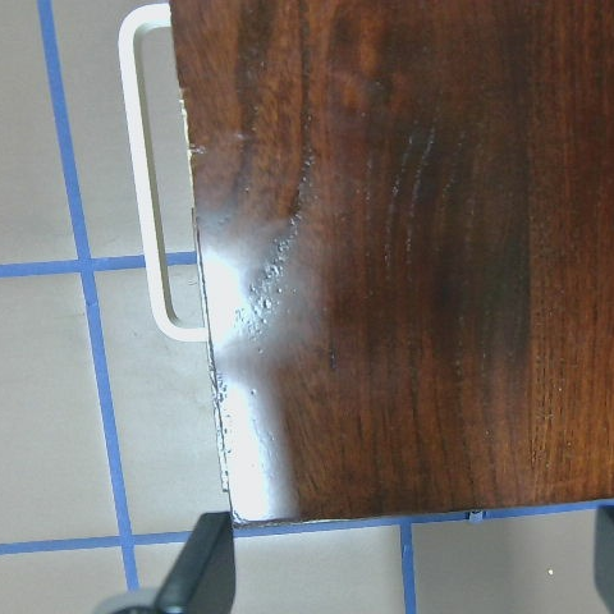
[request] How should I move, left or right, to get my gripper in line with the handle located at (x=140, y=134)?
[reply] left
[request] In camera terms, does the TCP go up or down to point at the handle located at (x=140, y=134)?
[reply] up
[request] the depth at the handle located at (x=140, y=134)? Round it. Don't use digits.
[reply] thirty centimetres
